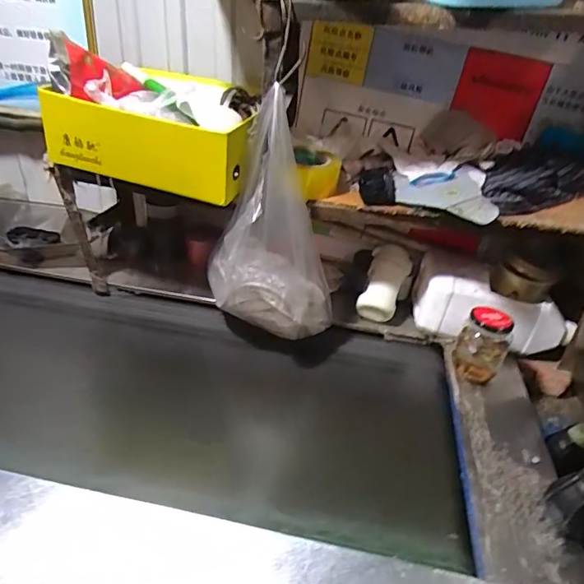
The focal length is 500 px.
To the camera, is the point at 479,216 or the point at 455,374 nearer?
the point at 479,216

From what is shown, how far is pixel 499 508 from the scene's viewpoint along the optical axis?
0.644 m

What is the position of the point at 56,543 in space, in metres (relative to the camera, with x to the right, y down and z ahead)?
(-0.258, 0.275, 0.546)

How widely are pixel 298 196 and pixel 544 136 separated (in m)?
0.526

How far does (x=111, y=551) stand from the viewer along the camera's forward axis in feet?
1.777

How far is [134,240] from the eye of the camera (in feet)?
3.704

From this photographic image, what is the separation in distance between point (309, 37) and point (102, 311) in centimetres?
65.7

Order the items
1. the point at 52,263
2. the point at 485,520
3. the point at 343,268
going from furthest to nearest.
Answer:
1. the point at 343,268
2. the point at 52,263
3. the point at 485,520

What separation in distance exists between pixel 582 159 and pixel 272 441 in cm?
72.4

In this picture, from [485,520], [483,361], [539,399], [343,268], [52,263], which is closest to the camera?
[485,520]

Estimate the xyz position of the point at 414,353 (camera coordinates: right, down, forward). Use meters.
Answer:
(0.238, 0.119, 0.965)

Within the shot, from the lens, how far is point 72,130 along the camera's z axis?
2.576ft

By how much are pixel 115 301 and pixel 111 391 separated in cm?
21.2

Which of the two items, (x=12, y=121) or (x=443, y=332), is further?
(x=12, y=121)

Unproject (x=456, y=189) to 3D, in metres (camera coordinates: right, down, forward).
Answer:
(0.274, -0.170, 0.830)

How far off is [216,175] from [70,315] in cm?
41.8

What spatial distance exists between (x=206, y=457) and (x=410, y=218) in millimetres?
532

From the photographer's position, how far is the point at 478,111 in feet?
3.202

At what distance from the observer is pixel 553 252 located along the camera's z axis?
1.028 meters

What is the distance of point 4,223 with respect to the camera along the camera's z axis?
1.182 meters

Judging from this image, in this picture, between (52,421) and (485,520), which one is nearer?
(485,520)

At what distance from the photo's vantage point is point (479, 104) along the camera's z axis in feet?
3.181

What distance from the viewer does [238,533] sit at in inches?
22.28
